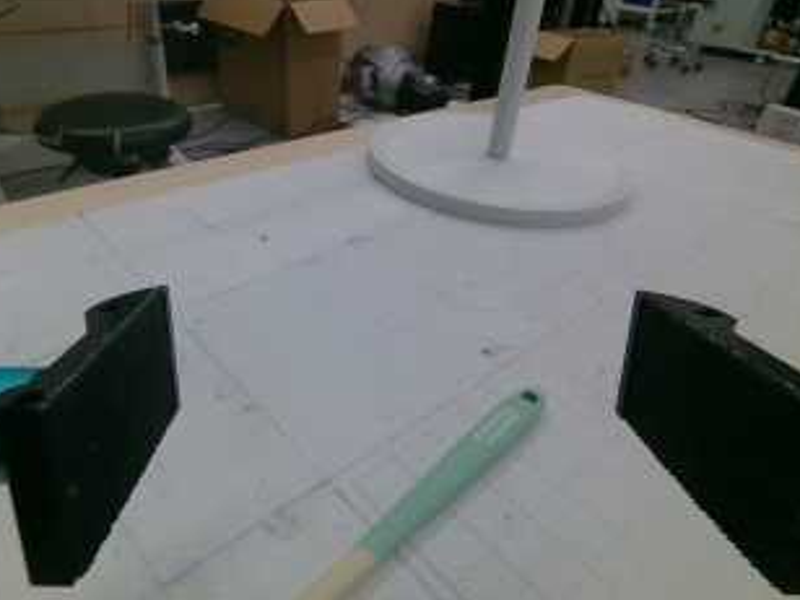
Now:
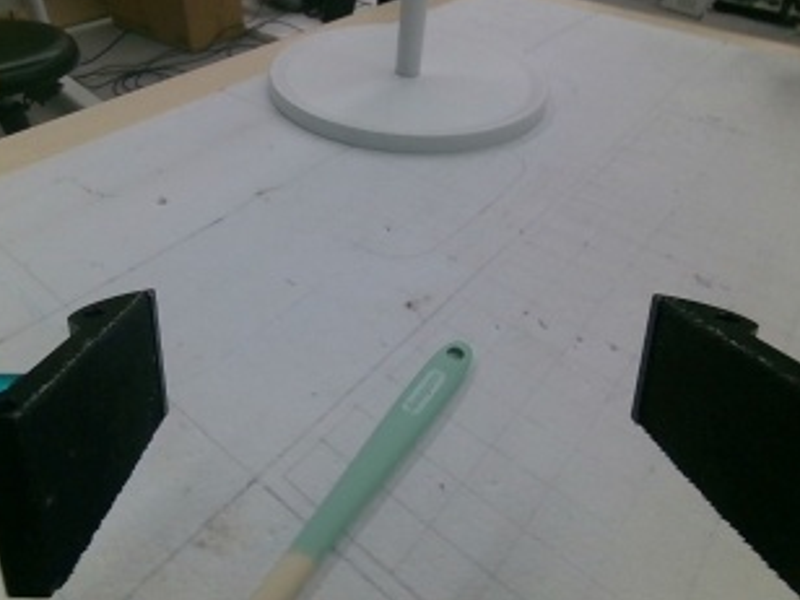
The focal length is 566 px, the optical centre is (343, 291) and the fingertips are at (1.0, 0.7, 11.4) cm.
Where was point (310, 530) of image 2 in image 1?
[375, 533]
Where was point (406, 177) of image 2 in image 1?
[490, 244]
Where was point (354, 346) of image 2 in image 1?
[430, 380]
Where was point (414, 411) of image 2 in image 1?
[485, 442]
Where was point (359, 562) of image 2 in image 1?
[421, 571]
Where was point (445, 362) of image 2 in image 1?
[519, 403]
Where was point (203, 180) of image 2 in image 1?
[302, 225]
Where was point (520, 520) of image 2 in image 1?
[587, 561]
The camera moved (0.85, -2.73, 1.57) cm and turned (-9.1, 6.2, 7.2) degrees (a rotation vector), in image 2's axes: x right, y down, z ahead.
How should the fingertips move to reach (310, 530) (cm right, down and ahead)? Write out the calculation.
In image 1: (375, 533)
Lens distortion: small
Without the rotation = (375, 533) rotated by (9.1, -6.2, -7.2) degrees = (337, 431)
Parallax in y = 431 − 530 = -99 px
Pixels from centre = 431 − 291 = 140 px
Depth = (focal length × move down − pixels from centre × move ahead) ÷ parallax = (566 × (-2.73) − 140 × 1.57) ÷ (-99) = (-1545.18 − 219.8) ÷ (-99) = -1764.98 ÷ (-99) = 17.8 cm
Right of the camera = (x − centre x) × depth ÷ focal length = (310 − 343) × 17.8 ÷ 566 = -1.0 cm
Down from the camera = (y − centre y) × depth ÷ focal length = (530 − 291) × 17.8 ÷ 566 = 7.5 cm
From the fingertips = (right, down, depth) − fingertips = (-1.0, 7.5, 17.8) − (1.0, 0.7, 11.4) = (-2.0, 6.8, 6.4) cm
Between the fingers? no
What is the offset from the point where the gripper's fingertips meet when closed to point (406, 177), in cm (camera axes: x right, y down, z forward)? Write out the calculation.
In image 1: (490, 244)
Lens distortion: small
Without the rotation = (490, 244) rotated by (9.1, -6.2, -7.2) degrees = (417, 139)
Parallax in y = 139 − 177 = -38 px
Pixels from centre = 139 − 291 = -152 px
Depth = (focal length × move down − pixels from centre × move ahead) ÷ parallax = (566 × (-2.73) − (-152) × 1.57) ÷ (-38) = (-1545.18 − (-238.64)) ÷ (-38) = -1306.54 ÷ (-38) = 34.4 cm
Right of the camera = (x − centre x) × depth ÷ focal length = (406 − 343) × 34.4 ÷ 566 = 3.8 cm
Down from the camera = (y − centre y) × depth ÷ focal length = (177 − 291) × 34.4 ÷ 566 = -6.9 cm
From the fingertips = (right, down, depth) − fingertips = (3.8, -6.9, 34.4) − (1.0, 0.7, 11.4) = (2.8, -7.6, 23.0) cm
Between the fingers? no
